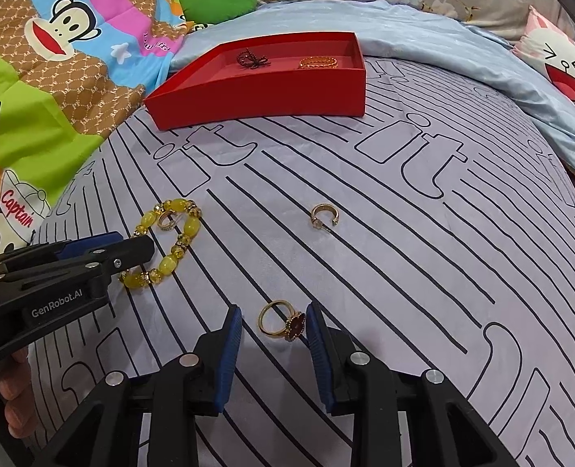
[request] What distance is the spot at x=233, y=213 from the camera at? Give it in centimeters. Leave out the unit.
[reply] 17.2
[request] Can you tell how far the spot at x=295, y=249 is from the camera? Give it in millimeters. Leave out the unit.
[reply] 149
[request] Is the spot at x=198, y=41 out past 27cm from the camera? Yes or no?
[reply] Yes.
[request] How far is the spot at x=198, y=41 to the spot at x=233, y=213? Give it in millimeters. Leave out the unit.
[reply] 567
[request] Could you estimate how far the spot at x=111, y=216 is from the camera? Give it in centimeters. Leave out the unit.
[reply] 19.5
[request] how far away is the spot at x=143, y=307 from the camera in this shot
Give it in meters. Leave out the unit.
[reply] 0.138
